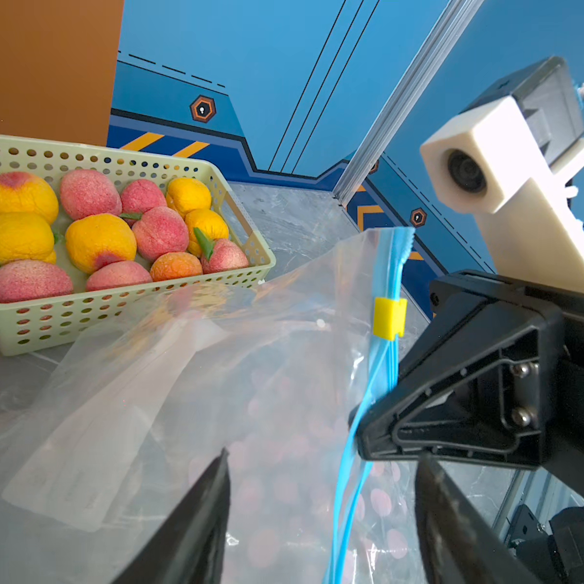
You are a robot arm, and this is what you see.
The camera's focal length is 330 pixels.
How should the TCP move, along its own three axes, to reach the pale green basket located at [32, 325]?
left by 253 mm, down by 68 mm, forward by 176 mm

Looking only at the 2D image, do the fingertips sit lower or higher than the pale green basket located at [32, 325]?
lower

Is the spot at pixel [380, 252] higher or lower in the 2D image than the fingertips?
higher

